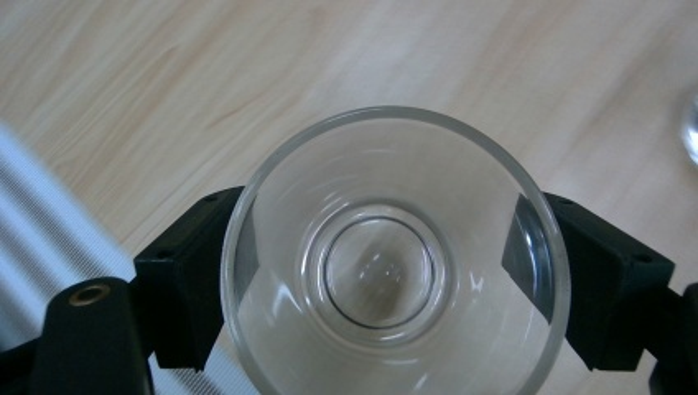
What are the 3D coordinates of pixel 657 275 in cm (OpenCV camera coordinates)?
(5.8, 1.5, 6.6)

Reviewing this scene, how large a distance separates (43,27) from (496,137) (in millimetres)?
307

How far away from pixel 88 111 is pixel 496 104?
0.25 m

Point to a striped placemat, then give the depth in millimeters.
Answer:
(41, 223), 212 millimeters

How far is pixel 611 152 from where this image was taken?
18.4 centimetres

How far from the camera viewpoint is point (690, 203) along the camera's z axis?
6.88 inches

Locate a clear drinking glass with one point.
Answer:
[395, 264]

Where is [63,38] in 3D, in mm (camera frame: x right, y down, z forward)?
(-193, -108, 241)

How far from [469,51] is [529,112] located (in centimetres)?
4.9

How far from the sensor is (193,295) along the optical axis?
0.236 ft

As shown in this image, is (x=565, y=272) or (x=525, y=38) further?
(x=525, y=38)

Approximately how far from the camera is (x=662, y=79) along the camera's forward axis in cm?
18.9

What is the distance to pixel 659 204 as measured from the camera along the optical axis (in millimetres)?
176

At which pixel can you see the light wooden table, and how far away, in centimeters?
[272, 74], 21.7 centimeters

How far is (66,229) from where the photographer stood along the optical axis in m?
0.21

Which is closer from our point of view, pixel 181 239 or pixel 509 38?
pixel 181 239

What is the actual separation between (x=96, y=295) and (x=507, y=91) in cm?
20.5

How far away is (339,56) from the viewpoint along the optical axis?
214mm

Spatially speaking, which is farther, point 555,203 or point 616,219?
point 616,219

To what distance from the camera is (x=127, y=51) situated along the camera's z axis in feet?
0.76
